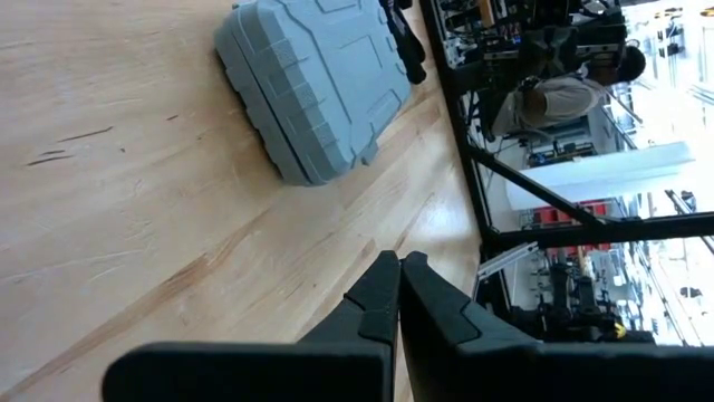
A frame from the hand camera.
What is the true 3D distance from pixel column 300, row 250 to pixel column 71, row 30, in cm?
about 17.6 cm
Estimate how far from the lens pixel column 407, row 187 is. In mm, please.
about 458 mm
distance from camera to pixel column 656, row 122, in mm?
about 3198 mm
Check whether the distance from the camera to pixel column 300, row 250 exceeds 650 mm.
nope
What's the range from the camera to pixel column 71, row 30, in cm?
about 15.8 cm
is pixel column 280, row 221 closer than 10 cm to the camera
nope
